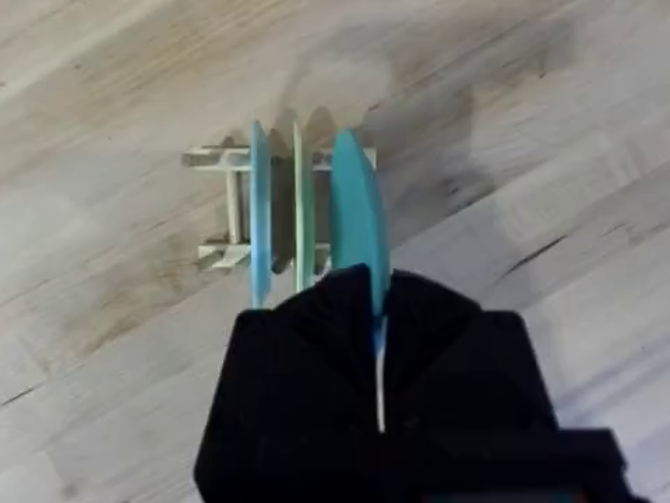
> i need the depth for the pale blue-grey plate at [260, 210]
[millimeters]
About 263 millimeters.
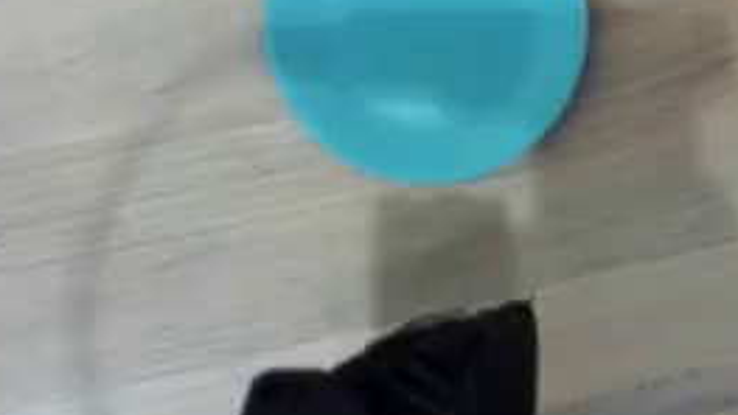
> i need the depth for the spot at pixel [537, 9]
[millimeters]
About 370 millimeters.
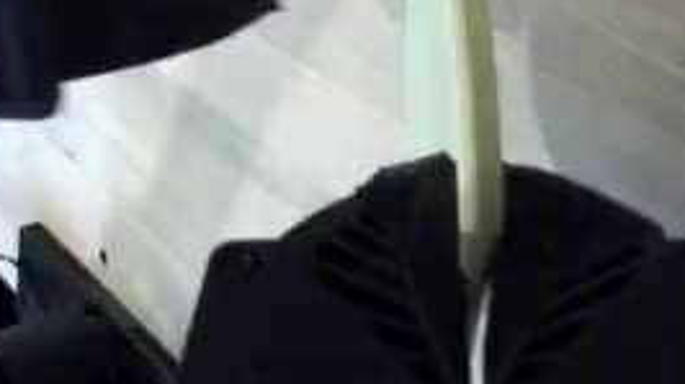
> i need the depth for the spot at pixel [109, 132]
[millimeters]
About 521 millimeters.
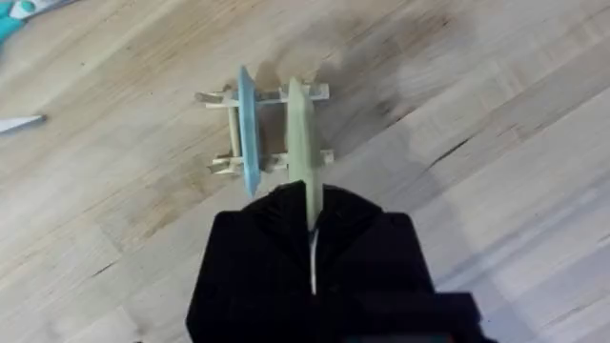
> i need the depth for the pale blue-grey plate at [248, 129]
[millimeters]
About 256 millimeters.
